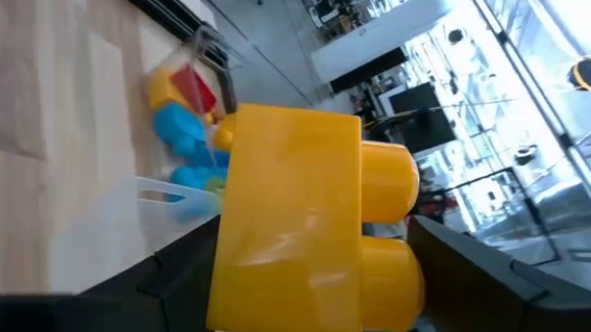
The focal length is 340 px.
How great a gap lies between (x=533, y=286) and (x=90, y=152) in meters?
0.36

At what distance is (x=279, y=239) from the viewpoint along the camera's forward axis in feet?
0.29

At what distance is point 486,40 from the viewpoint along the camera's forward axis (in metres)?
4.17

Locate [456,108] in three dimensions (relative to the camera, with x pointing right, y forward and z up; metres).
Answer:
(2.037, 4.354, 0.727)

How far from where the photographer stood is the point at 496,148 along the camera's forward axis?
4.12 meters

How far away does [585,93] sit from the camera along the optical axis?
332.9cm

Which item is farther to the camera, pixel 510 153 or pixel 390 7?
pixel 390 7

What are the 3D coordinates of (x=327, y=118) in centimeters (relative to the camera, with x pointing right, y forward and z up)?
(0.9, 10.0, 1.4)

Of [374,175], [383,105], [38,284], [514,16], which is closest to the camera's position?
[374,175]

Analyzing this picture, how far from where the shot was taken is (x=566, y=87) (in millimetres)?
3500

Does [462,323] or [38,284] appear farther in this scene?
[38,284]

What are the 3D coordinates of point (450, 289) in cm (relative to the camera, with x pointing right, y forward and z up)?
(3.7, 8.1, -3.0)

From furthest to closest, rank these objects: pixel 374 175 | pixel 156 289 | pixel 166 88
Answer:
1. pixel 166 88
2. pixel 374 175
3. pixel 156 289

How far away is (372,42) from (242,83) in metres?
2.46

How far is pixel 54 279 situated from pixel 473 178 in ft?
15.13

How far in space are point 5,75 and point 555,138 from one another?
4701mm

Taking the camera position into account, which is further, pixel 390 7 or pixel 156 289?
pixel 390 7

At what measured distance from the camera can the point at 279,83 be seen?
4.24m

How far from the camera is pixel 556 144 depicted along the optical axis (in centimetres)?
382.6

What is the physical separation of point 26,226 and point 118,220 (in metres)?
0.08

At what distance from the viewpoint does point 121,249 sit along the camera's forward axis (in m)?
0.31

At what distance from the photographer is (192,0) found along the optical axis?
0.68m

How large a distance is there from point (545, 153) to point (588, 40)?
130.3cm
